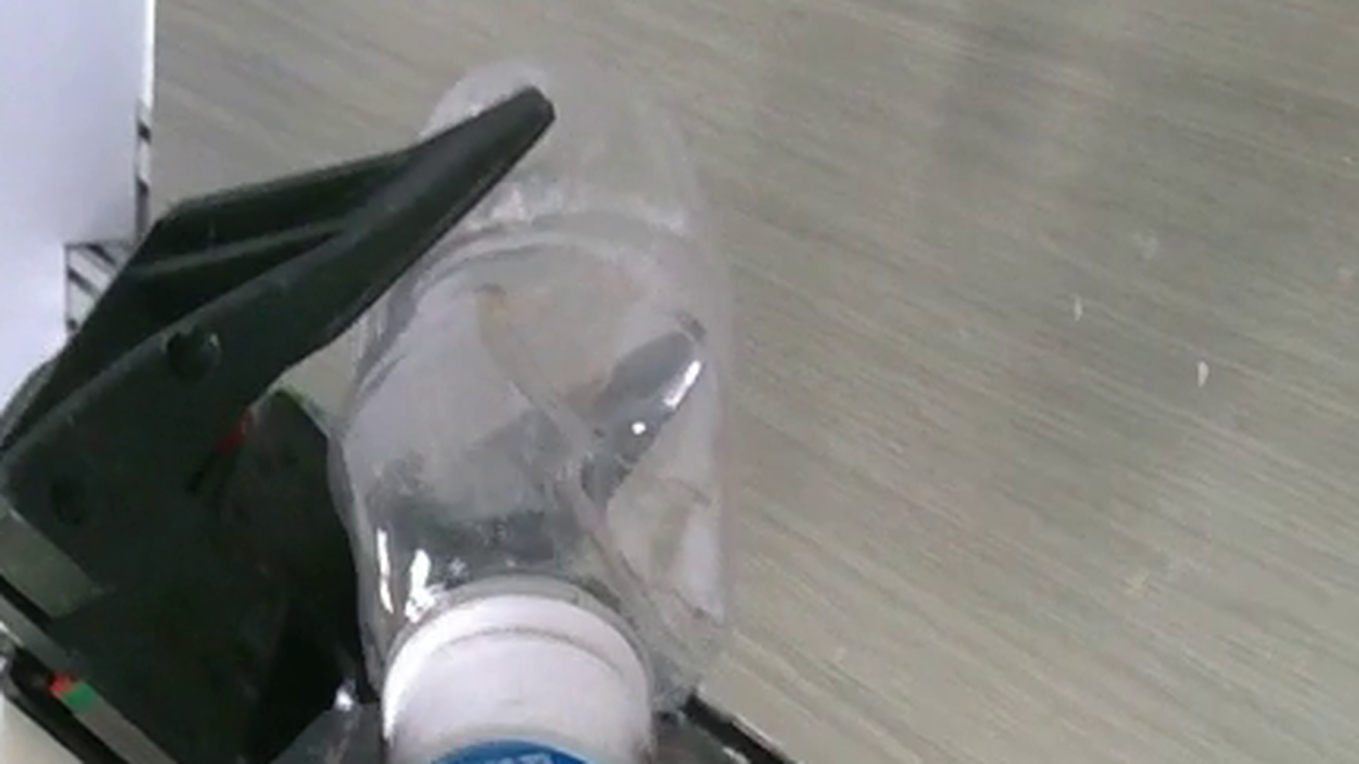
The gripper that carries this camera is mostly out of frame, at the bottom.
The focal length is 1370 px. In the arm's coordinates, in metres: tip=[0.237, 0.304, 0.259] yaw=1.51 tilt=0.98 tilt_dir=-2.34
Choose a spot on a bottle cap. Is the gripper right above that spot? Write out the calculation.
Bottle cap: at (517, 680)
Spot straight below the gripper: (1334, 448)
Offset right in the picture ≈ 0.003 m
Offset up in the picture ≈ 0.008 m (measured in the arm's xy plane; from this camera angle, the point appears below the landing spot)
Picture right, in the arm's axes = (cos(yaw), sin(yaw)) = (cos(1.51), sin(1.51)) = (0.061, 0.998)
Picture up, in the arm's axes = (-sin(yaw), cos(yaw)) = (-0.998, 0.061)
Move = offset right * picture right + offset up * picture up = 0.003 * (0.061, 0.998) + 0.008 * (-0.998, 0.061) = (-0.008, 0.003) m
Goal = tip + move = (0.237, 0.304) + (-0.008, 0.003) = (0.229, 0.307) m
Length of the move = sqrt((-0.008)^2 + 0.003^2) = 0.009 m
Lined up (within 0.02 m)? 0.009 < 0.02, so yes
